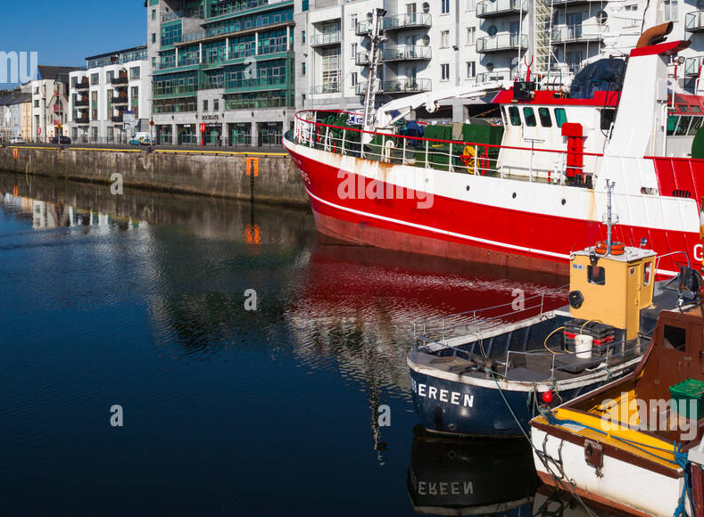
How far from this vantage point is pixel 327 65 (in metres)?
68.0

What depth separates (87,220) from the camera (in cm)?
4994

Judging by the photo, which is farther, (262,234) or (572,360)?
(262,234)

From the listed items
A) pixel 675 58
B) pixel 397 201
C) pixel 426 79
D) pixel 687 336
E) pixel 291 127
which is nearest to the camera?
pixel 687 336

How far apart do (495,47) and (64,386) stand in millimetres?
42215

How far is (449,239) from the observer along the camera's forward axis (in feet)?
103

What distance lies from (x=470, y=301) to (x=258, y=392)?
9.86 meters

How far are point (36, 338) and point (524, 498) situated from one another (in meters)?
15.4

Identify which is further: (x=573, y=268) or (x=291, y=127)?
(x=291, y=127)

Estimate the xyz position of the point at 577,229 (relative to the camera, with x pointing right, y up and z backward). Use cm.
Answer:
(808, 104, -2623)

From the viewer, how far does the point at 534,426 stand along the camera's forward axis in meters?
12.2

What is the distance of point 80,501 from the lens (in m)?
12.5

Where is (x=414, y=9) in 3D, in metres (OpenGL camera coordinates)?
(5.10, 20.33, -59.56)

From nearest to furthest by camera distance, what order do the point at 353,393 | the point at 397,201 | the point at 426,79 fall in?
the point at 353,393
the point at 397,201
the point at 426,79

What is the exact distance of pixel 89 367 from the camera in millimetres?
19336

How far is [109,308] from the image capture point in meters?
25.4

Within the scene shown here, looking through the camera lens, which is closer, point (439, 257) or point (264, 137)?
point (439, 257)

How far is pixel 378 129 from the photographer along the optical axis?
3462 cm

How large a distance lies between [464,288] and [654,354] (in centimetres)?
1362

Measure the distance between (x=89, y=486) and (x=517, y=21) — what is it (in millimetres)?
47370

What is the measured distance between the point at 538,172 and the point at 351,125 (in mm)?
12842

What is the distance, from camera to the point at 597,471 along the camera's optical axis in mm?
11400

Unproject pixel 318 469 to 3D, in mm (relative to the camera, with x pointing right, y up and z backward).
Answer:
(-574, -3738, -13427)
